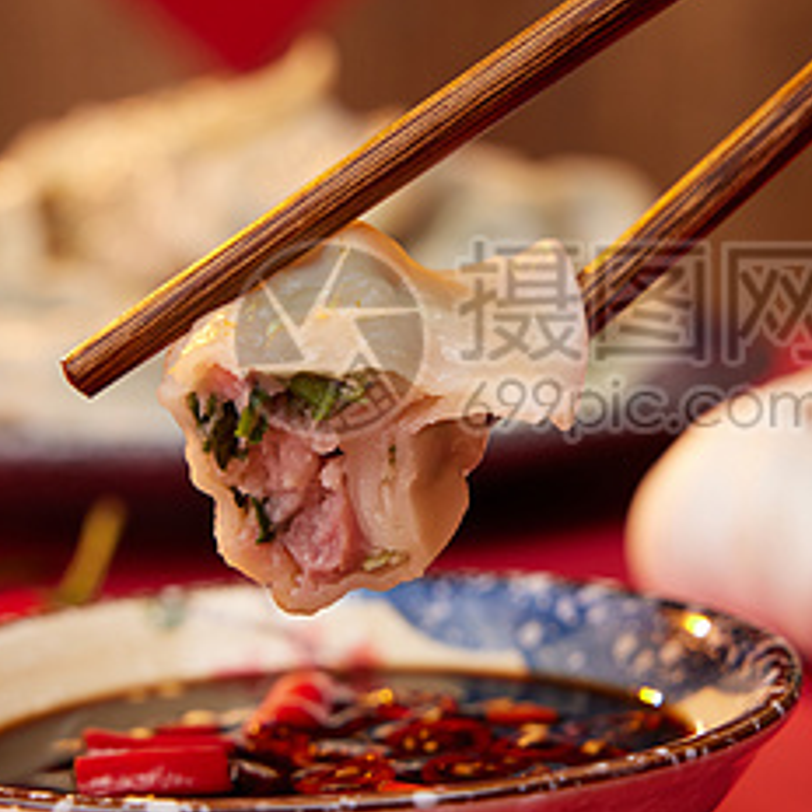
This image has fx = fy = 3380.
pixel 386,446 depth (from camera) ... 34.5 centimeters
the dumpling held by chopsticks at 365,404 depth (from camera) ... 34.2 centimeters
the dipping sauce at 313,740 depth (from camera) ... 36.2 centimeters
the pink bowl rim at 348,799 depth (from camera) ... 30.9 centimeters
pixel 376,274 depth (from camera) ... 33.9 centimeters
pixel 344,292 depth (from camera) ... 33.6 centimeters
